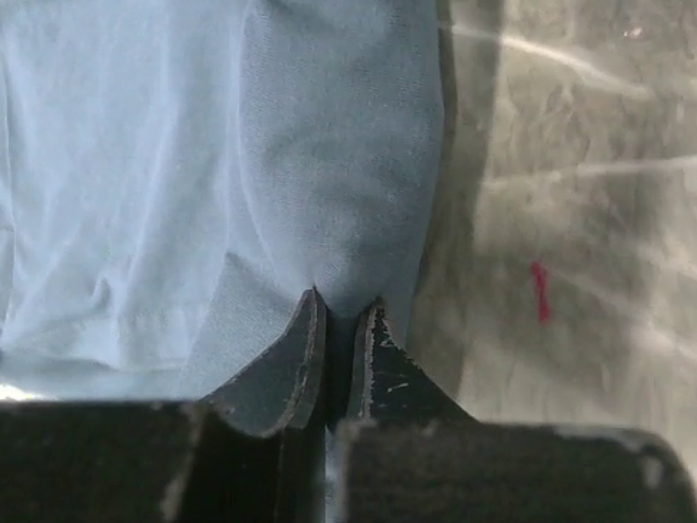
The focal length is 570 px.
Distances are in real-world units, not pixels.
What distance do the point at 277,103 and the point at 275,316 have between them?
7.0 centimetres

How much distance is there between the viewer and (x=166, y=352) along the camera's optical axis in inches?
9.18

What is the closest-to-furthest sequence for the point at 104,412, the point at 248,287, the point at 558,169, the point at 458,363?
the point at 104,412 → the point at 558,169 → the point at 458,363 → the point at 248,287

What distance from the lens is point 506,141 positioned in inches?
5.99

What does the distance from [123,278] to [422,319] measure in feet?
0.442

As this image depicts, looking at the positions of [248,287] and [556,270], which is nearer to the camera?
[556,270]

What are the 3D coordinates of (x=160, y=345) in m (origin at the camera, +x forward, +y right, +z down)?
(0.234, -0.076, 0.034)

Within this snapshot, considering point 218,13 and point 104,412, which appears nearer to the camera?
point 104,412

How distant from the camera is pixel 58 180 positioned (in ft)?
0.866

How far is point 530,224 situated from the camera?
15.1 cm

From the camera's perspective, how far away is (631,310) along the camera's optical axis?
0.453 feet

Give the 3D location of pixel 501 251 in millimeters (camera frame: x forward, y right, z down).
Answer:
(156, 43, -3)

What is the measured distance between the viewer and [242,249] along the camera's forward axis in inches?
7.63

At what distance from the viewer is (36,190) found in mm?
273

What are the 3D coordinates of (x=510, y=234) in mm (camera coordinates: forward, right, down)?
(154, 45, -8)

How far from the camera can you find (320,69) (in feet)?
0.446

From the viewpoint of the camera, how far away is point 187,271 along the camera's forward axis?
223 millimetres

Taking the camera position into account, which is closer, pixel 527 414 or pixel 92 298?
pixel 527 414

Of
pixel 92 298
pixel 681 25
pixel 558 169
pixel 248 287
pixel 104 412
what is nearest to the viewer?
pixel 104 412

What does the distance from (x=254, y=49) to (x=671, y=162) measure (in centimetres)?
10.5

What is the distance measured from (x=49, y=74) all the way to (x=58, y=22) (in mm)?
24

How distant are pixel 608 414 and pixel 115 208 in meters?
0.205

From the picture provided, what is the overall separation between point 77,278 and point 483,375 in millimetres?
188
